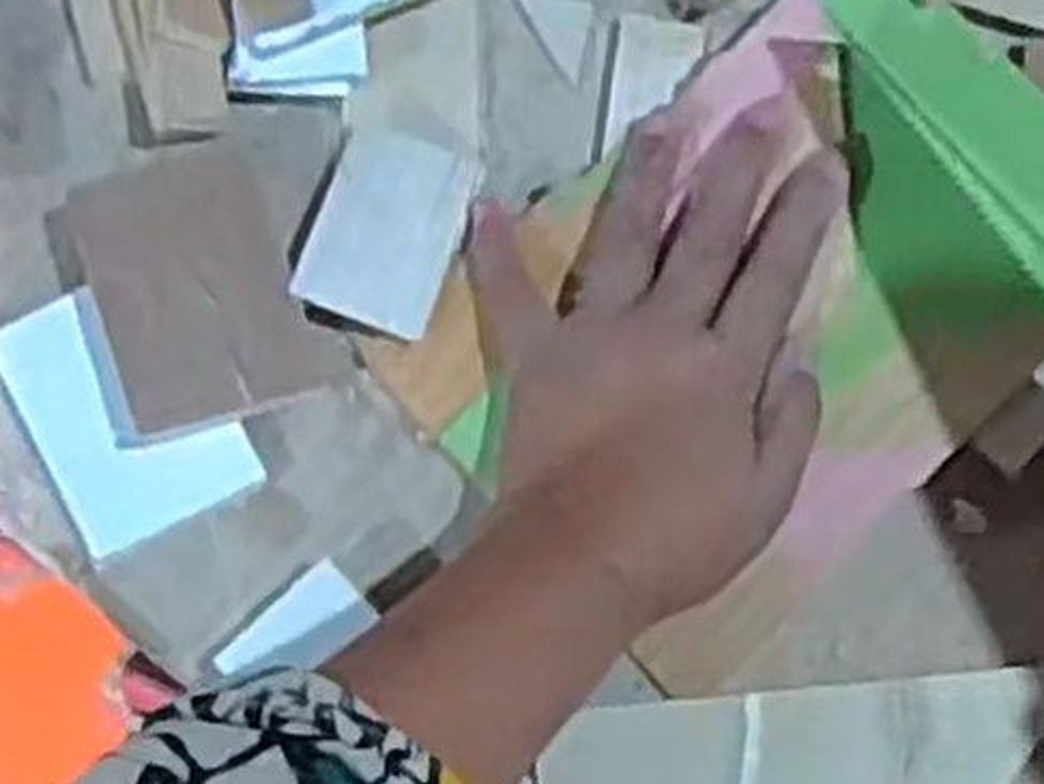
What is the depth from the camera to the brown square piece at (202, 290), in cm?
54.2
